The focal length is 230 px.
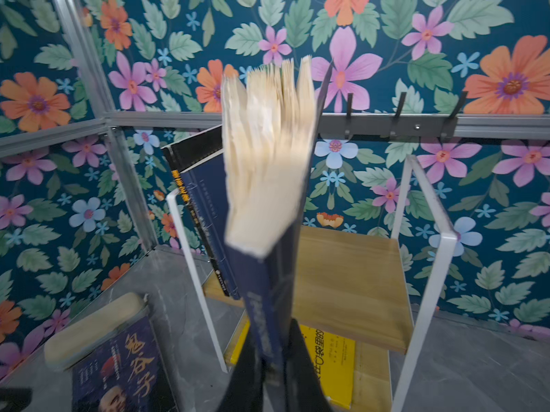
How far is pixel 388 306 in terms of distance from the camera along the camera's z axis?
314mm

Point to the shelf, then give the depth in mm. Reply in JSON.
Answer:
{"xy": [348, 278], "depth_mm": 357}

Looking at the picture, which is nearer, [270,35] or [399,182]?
[270,35]

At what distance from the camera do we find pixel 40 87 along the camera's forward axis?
49.3cm

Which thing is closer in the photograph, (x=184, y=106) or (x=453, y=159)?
(x=453, y=159)

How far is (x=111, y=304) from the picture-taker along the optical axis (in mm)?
539

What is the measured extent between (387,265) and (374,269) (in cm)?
2.3

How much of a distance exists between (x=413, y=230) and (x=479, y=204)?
120 millimetres

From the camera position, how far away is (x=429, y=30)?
34.7cm

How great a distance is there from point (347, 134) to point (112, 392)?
0.601 meters

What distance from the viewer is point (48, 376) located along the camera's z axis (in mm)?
459

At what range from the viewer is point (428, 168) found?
44.4cm

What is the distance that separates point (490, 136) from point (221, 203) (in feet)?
1.364

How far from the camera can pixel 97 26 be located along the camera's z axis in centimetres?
51.8

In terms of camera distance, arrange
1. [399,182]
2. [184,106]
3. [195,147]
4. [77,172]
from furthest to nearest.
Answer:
[77,172], [184,106], [399,182], [195,147]

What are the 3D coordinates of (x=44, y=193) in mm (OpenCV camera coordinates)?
(-535, -28, 529)

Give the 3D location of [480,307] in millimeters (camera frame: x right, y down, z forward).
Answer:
(457, 212, 530)

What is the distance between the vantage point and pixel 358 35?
1.235 ft
